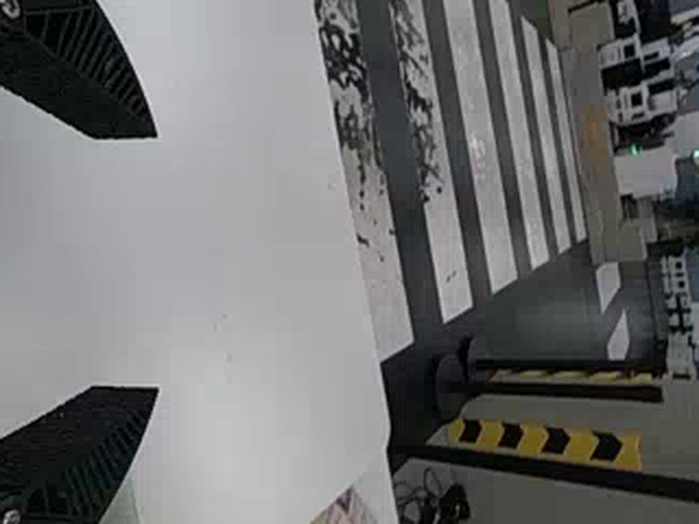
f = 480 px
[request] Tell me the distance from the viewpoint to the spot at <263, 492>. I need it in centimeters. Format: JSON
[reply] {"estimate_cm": 41.2}
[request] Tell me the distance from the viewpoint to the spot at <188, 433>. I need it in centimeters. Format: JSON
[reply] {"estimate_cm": 35.9}
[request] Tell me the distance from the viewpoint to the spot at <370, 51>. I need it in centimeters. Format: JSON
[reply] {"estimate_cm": 214.5}
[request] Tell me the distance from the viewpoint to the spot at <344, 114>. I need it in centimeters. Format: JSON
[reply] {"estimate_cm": 191.8}
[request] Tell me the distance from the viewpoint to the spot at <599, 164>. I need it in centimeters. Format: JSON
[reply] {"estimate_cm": 643.7}
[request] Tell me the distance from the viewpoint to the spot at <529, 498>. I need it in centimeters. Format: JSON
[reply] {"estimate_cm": 212.3}
